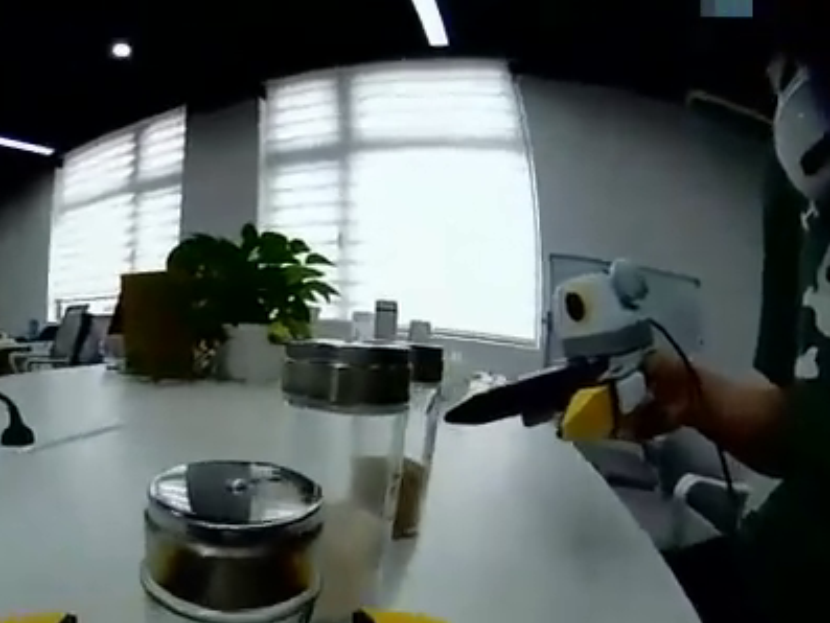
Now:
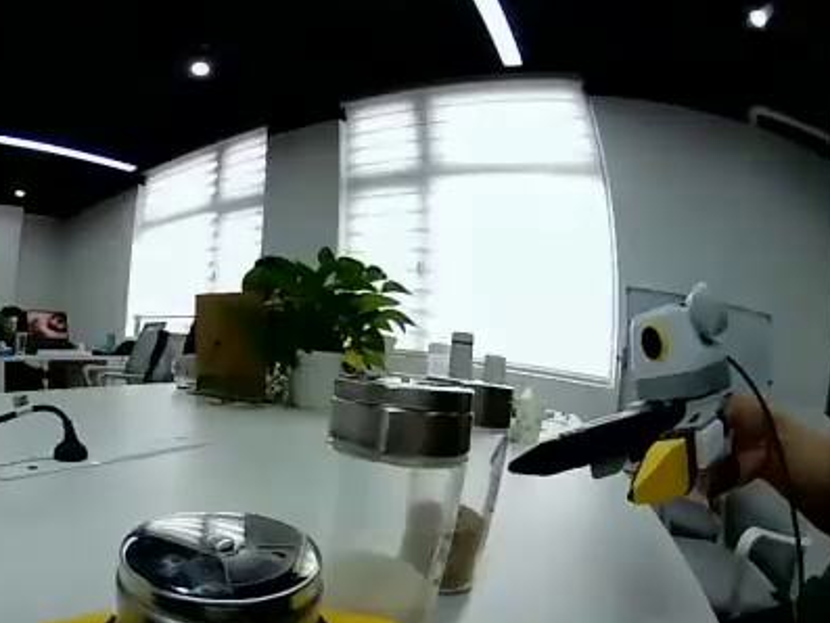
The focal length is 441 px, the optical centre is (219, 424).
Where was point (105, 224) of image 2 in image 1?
[23, 210]
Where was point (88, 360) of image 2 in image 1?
[13, 348]
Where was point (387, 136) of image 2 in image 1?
[308, 113]
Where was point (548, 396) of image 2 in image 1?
[474, 358]
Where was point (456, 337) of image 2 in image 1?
[380, 305]
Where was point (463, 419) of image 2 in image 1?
[403, 371]
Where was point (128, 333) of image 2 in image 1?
[50, 318]
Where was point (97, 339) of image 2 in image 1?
[19, 326]
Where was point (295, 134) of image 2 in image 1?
[215, 114]
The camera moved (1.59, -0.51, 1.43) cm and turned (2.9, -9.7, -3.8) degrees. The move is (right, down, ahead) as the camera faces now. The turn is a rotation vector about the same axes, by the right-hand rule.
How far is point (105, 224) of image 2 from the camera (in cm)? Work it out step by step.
Match in image 1: (23, 210)
Lens distortion: too large to triangulate
Depth ≈ 443.5 cm
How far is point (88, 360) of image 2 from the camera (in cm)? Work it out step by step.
Match in image 1: (13, 348)
Lens distortion: too large to triangulate
Depth ≈ 291.2 cm
